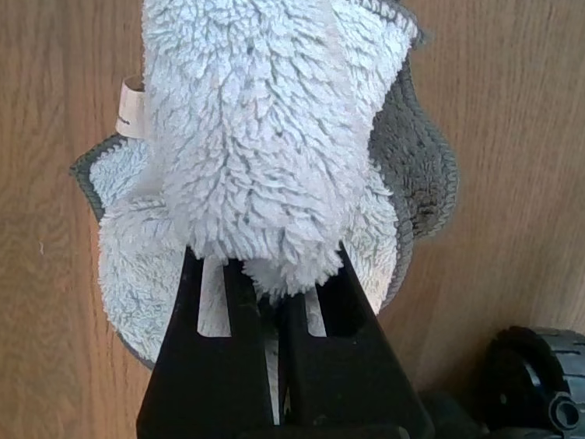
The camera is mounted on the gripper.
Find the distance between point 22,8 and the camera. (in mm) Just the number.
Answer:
382
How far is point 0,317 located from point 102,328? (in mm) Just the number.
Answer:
107
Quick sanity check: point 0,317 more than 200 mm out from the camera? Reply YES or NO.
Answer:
YES.
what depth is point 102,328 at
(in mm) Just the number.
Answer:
518
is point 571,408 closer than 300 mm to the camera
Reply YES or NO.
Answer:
NO.
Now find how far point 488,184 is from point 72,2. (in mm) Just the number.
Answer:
407
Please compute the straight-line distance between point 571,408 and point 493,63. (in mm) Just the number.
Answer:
292
